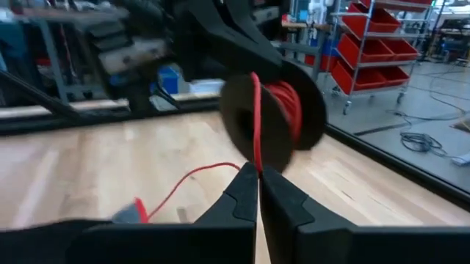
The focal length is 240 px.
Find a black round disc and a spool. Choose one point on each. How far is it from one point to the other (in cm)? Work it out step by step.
Black round disc: at (294, 76), depth ≈ 14.3 cm
Spool: at (237, 92), depth ≈ 14.6 cm
Offset across the image ≈ 3.6 cm
Depth offset = 14.6 − 14.3 = 0.3 cm
Distance = √(offset across the image² + depth offset²) = √(3.6² + 0.3²) = 3.6 cm
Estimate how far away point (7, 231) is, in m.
0.25
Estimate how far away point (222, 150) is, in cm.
44.7
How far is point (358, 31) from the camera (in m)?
2.59
